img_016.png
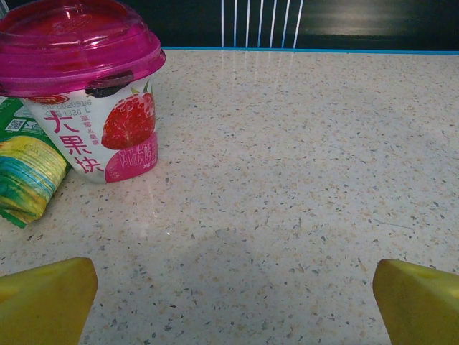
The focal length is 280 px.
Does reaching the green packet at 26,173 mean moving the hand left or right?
Left
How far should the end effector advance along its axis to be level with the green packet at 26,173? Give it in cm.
10.6 centimeters
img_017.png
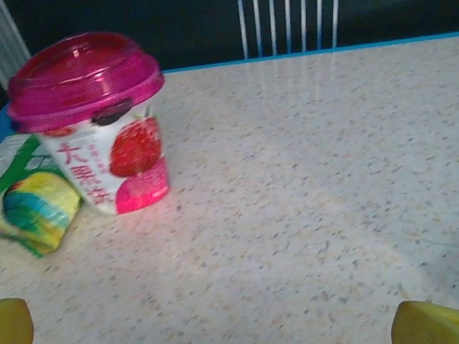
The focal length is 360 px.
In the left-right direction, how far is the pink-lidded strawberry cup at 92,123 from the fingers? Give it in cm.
Left 7.0 centimeters
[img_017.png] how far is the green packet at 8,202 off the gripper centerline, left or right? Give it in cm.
Left 15.2 centimeters
